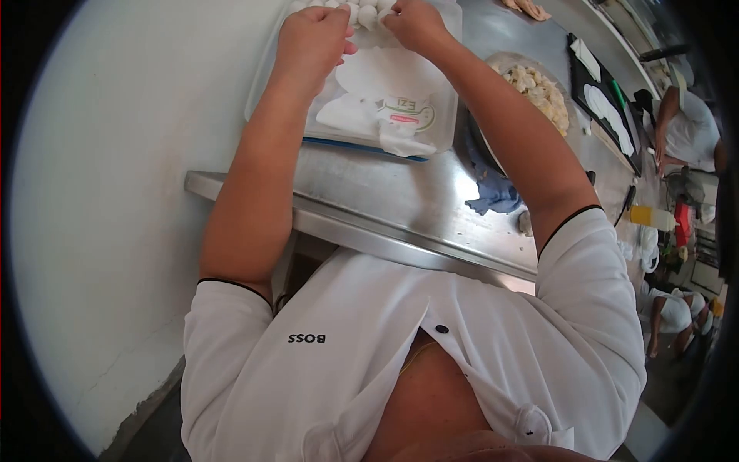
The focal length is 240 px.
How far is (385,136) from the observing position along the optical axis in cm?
28.8

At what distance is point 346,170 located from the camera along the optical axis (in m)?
0.421

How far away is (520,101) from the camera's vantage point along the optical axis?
195 mm

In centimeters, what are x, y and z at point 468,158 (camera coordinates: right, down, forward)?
(19.0, -13.0, 43.6)

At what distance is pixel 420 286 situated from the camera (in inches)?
9.38

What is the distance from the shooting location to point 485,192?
0.445 metres

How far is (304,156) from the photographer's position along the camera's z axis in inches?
16.04

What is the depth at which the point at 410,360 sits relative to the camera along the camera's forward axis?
16.4 centimetres

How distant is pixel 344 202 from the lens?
43.4 centimetres

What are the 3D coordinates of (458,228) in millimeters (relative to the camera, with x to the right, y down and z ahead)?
(174, 11, 463)

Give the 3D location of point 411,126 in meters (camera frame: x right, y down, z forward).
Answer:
(0.056, -0.141, 0.325)

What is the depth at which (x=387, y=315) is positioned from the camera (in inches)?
7.69

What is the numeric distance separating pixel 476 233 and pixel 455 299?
0.960ft
